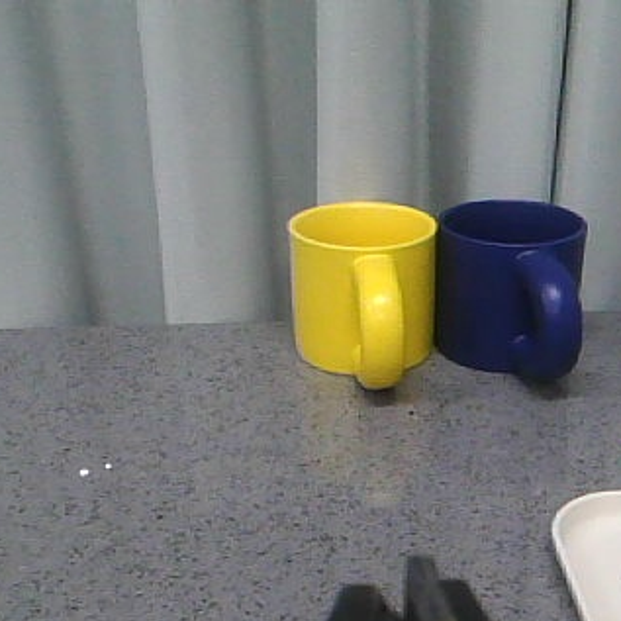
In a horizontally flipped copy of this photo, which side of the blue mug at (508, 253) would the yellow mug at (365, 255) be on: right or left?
right
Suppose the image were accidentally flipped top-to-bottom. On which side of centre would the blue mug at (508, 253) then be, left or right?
right
